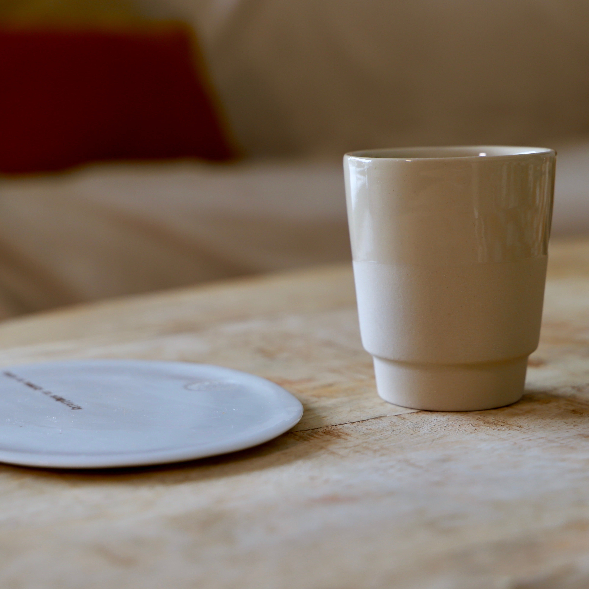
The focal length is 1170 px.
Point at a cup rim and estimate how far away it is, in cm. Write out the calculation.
Position in the image: (450, 152)
Edge pixels: (344, 156), (554, 151)
Size in the image = √((554 − 344)² + (156 − 151)²) = 210 px
Physical size ≈ 8.5 cm
Depth = focal length × physical size ÷ size in the image = 1170 × 8.5 ÷ 210 = 47.4 cm
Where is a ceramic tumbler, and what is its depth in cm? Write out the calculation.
Position in the image: (450, 268)
Edge pixels: (450, 148), (450, 410)
Size in the image = 410 − 148 = 262 px
Physical size ≈ 9.7 cm
Depth = focal length × physical size ÷ size in the image = 1170 × 9.7 ÷ 262 = 43.3 cm
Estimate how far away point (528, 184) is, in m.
0.42
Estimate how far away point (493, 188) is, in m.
0.42
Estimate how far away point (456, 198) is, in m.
0.42
